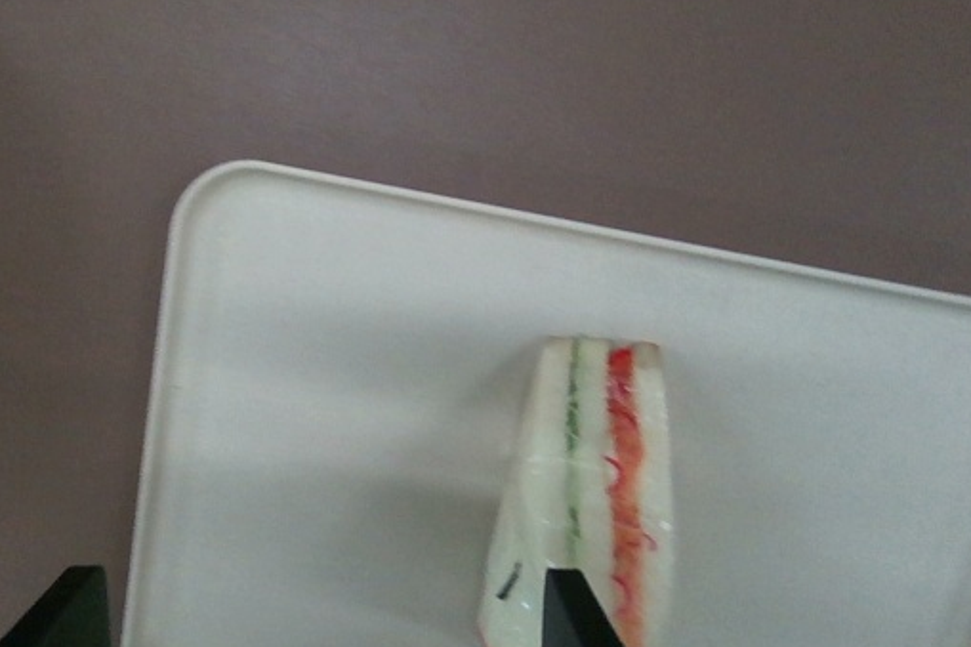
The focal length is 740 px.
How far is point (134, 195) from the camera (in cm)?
31.5
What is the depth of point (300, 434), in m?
0.329
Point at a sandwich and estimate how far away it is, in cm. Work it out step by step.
Location: (596, 485)
Endpoints: (498, 513), (673, 538)
Size in the image = √((673 − 498)² + (538 − 513)²) = 177 px
Physical size ≈ 6.6 cm
Distance = focal length × physical size ÷ size in the image = 740 × 6.6 ÷ 177 = 27.6 cm
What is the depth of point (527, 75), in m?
0.293
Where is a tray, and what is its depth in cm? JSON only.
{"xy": [306, 445], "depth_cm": 32.9}
